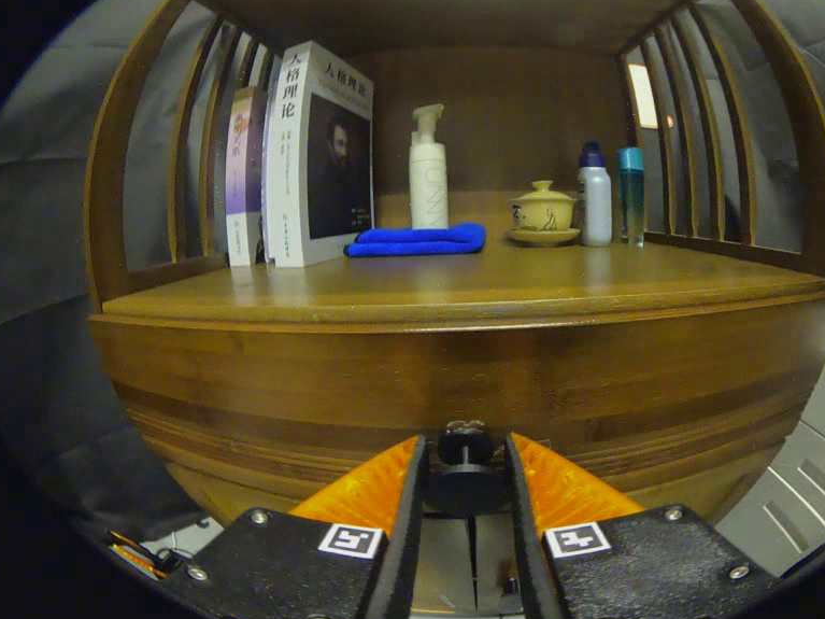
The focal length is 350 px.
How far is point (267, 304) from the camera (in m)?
0.158
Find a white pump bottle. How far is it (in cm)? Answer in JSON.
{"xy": [428, 176], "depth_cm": 37.1}
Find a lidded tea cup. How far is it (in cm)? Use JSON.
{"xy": [544, 211], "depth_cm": 36.4}
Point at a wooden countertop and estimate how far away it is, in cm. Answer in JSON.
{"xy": [606, 289], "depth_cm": 16.8}
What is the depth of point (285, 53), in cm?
23.9
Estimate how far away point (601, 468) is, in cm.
16.3
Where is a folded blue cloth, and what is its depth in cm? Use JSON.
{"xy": [416, 239], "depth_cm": 34.9}
